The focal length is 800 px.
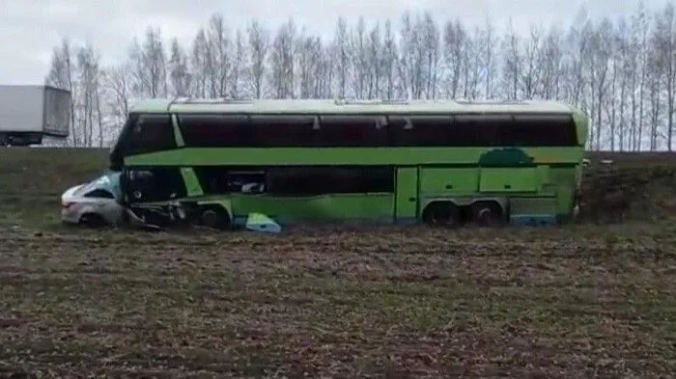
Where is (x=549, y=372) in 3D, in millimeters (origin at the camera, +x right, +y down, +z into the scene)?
(1831, 1585, 6934)

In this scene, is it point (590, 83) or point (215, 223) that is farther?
point (590, 83)

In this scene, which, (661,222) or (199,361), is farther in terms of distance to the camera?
(661,222)

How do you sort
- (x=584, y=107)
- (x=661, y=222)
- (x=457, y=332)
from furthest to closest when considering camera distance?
(x=584, y=107) > (x=661, y=222) > (x=457, y=332)

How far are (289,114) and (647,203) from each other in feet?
31.0

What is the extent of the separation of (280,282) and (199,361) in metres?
4.56

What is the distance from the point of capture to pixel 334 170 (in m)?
19.7

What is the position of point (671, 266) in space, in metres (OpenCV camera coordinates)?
(5.56, 1.29, 13.38)

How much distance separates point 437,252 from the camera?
50.1ft

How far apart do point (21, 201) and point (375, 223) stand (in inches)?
499

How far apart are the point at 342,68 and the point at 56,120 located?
2137cm

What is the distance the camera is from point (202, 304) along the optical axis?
1006 cm

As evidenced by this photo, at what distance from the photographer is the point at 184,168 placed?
64.2ft

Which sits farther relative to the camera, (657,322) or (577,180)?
(577,180)

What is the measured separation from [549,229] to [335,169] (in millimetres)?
5312

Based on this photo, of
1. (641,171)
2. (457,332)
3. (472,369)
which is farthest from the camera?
(641,171)

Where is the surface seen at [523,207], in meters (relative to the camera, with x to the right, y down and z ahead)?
(4.62, 0.46, 19.95)

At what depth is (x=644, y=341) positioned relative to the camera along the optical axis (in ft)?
26.7

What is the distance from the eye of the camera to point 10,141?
1512 inches

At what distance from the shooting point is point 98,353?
7496 millimetres

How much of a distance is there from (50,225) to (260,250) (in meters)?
7.71

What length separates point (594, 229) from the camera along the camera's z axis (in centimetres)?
1836

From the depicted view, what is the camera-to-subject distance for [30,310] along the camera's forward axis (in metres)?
9.64
